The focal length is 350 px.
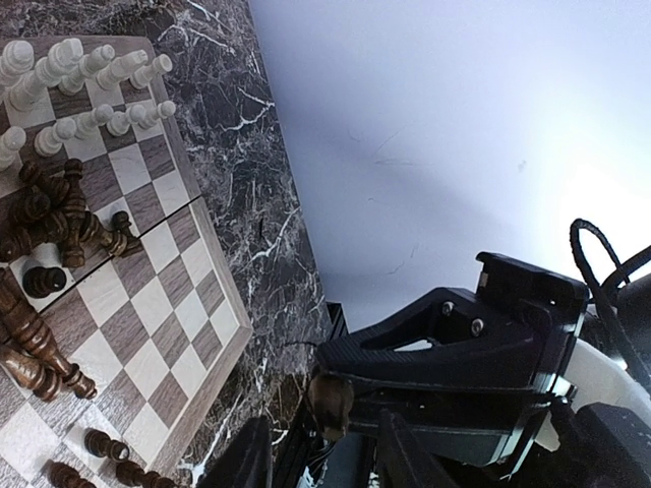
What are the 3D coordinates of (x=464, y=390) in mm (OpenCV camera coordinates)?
(53, 52, 109)

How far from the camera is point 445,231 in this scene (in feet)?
2.021

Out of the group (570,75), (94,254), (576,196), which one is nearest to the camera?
(94,254)

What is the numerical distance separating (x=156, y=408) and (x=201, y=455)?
0.323ft

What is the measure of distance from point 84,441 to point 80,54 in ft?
0.630

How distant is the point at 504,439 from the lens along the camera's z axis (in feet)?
0.368

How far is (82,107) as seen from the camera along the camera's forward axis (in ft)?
0.553

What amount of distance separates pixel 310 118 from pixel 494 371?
1.809 ft

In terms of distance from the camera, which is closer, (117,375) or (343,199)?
(117,375)

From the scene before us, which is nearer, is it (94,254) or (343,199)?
(94,254)

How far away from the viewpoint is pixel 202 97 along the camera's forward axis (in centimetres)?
33.9

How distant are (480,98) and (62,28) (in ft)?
1.889

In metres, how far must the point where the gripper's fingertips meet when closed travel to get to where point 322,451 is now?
0.496

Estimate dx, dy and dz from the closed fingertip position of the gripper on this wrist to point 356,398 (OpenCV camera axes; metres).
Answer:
(0.012, 0.001, 0.025)

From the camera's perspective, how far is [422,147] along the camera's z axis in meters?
0.564

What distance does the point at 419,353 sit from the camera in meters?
0.114

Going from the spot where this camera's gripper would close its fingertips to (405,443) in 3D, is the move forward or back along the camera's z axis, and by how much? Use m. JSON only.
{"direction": "back", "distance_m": 0.021}

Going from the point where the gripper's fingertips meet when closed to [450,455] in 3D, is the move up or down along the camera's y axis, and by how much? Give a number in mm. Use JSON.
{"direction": "down", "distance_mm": 29}

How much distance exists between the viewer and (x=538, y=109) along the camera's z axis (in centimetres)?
48.5

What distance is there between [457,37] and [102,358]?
629mm

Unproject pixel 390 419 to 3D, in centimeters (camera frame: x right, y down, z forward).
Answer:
(2.0, 4.6, 8.4)

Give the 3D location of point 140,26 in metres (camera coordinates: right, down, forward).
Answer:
(-0.159, -0.198, 0.245)

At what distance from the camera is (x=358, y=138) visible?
22.92 inches

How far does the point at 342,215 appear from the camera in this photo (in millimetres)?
647

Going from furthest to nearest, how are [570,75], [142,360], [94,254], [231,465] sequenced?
[570,75] > [142,360] > [94,254] > [231,465]

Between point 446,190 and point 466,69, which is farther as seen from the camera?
point 446,190

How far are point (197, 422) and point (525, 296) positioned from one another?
23.4 cm
